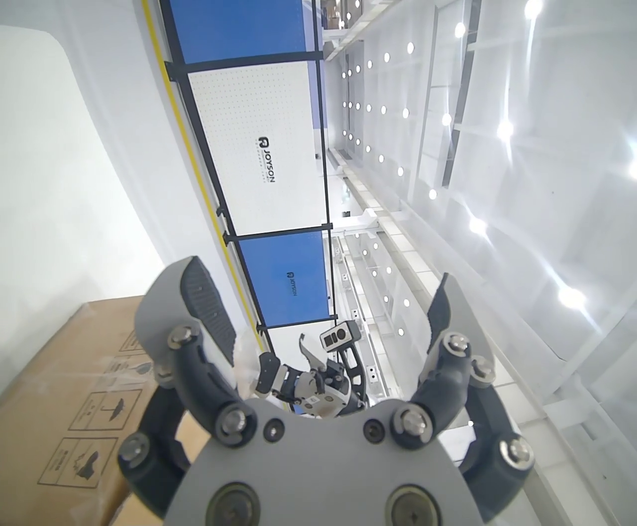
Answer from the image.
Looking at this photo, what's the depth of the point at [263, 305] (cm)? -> about 314.6 centimeters
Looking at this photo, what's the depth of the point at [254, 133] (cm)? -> about 200.2 centimeters
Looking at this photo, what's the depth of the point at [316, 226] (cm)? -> about 258.6 centimeters
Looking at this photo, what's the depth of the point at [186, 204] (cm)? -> about 178.9 centimeters
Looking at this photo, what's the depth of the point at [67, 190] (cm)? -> about 28.4 centimeters
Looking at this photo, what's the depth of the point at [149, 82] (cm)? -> about 140.4 centimeters
